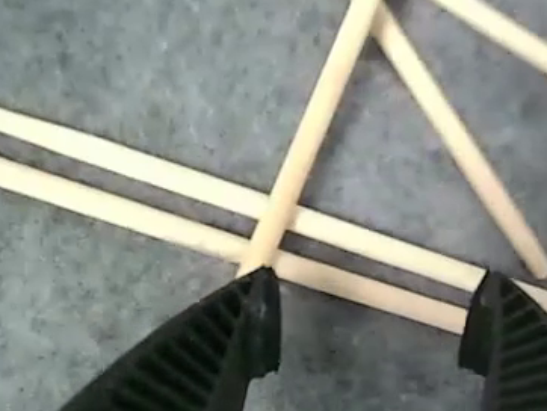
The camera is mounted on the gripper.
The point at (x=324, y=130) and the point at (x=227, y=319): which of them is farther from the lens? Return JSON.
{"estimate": "point at (x=324, y=130)"}
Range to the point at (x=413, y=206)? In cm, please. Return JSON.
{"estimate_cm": 14.8}
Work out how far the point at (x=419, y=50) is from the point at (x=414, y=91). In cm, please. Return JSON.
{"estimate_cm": 1.0}
